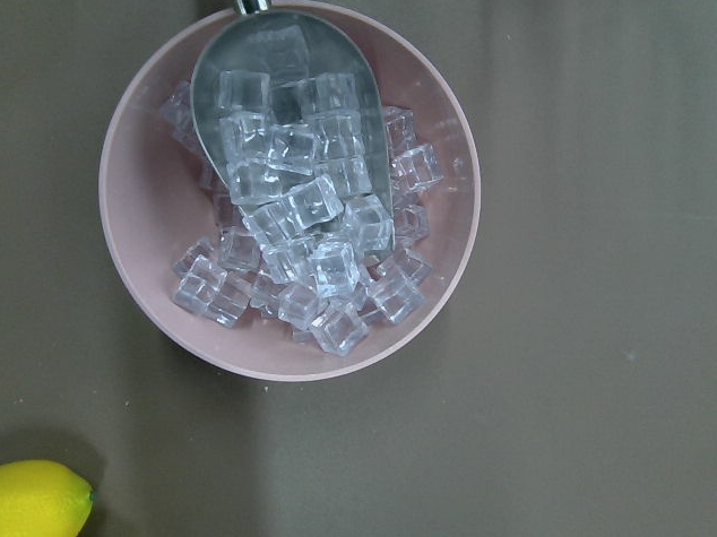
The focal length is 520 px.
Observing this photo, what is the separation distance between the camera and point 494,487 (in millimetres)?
388

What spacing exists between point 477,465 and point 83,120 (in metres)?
0.373

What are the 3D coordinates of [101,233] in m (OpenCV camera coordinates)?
(-0.179, -0.024, 0.365)

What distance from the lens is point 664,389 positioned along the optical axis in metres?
0.391

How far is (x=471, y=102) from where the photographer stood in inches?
14.65

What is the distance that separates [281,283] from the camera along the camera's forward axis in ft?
0.988

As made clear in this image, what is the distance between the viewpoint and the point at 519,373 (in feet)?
1.260

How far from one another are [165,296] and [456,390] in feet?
0.699

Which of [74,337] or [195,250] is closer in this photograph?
[195,250]

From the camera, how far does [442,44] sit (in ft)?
1.212

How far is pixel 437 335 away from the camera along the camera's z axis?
380mm

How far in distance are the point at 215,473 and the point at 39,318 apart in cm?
16.5

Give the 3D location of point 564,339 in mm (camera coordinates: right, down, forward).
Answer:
(152, 52, 385)

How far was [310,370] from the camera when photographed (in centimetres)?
28.8

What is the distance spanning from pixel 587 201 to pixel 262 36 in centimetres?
25.3

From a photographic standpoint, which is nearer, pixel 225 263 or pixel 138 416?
pixel 225 263

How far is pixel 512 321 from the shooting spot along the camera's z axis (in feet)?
1.253

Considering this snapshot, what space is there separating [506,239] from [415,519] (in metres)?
0.217

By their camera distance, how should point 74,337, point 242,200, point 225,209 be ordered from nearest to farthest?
point 242,200 < point 225,209 < point 74,337

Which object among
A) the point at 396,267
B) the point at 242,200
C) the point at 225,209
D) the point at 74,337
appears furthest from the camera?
the point at 74,337

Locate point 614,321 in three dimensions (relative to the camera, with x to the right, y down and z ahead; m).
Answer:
(0.189, 0.039, 0.386)

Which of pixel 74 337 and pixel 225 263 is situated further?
pixel 74 337

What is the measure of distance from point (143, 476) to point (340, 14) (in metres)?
0.333
